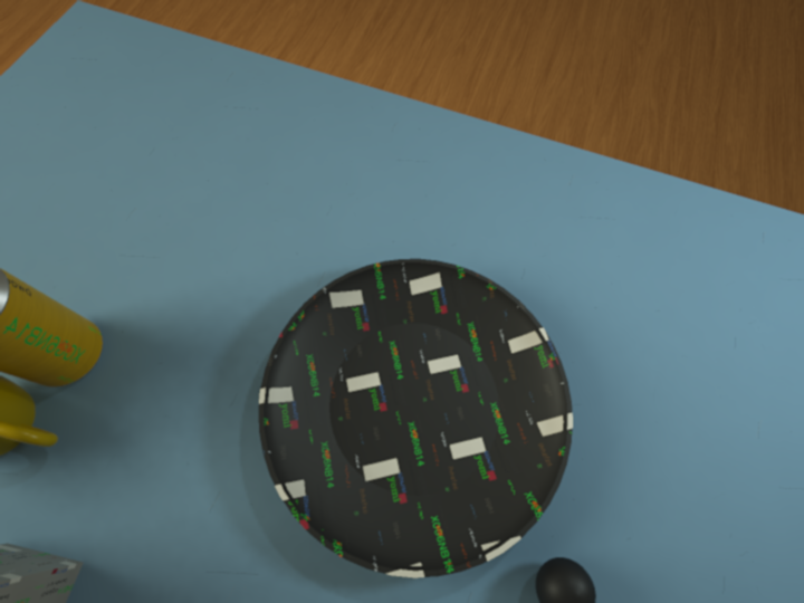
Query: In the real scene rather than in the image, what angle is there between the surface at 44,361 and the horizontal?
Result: around 90°
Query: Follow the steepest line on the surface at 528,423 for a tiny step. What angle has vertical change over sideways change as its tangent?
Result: around 26°
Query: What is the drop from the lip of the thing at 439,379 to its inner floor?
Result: around 3.0 centimetres
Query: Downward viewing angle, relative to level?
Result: around 67°
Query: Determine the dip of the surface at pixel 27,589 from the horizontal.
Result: around 90°
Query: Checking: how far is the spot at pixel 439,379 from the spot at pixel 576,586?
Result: around 18.6 centimetres
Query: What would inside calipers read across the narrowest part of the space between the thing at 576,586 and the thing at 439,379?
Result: around 2.8 centimetres
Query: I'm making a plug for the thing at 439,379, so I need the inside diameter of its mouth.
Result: around 25.5 centimetres
